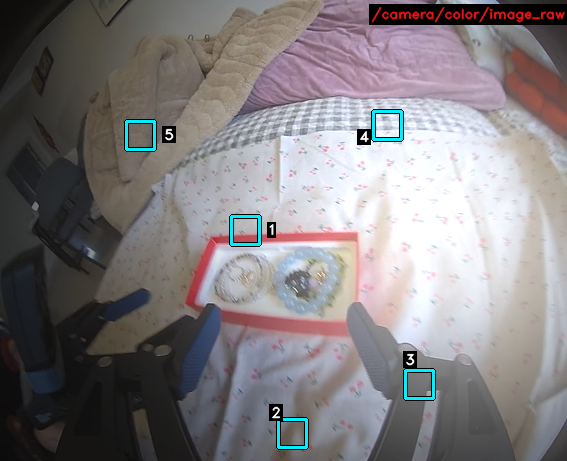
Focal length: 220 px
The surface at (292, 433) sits 160 millimetres from the camera.
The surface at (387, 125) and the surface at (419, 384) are 396 millimetres apart.
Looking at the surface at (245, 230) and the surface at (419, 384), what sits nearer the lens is the surface at (419, 384).
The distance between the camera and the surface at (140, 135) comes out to 530 millimetres.
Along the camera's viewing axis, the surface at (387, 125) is 310 millimetres out.
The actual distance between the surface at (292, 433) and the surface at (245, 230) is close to 273 millimetres.
